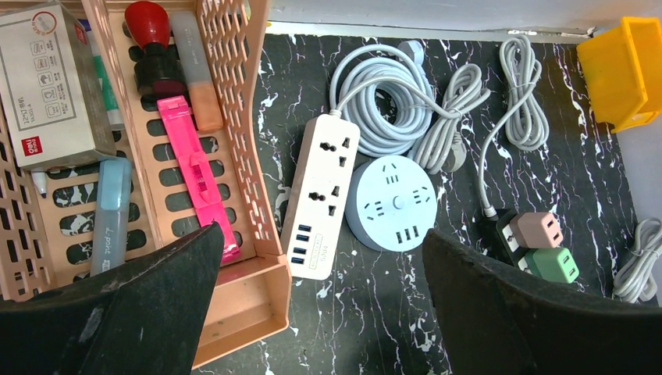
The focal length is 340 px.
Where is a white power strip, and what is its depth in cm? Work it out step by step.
Position in the image: (329, 144)
Edge pixels: (301, 276), (335, 116)
Size in the image = √((335 − 301)² + (276 − 116)²) = 164 px
True size ≈ 15.8 cm
Depth = focal length × true size ÷ size in the image = 340 × 15.8 ÷ 164 = 32.8 cm
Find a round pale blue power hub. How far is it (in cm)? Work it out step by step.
Position in the image: (392, 198)
Edge pixels: (388, 250), (395, 156)
Size in the image = √((395 − 388)² + (250 − 156)²) = 94 px
True size ≈ 10.5 cm
Depth = focal length × true size ÷ size in the image = 340 × 10.5 ÷ 94 = 38.0 cm
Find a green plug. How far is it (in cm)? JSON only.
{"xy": [553, 266], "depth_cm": 41.1}
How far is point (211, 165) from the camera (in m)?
0.328
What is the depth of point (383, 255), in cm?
39.3
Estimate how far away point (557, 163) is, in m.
0.547
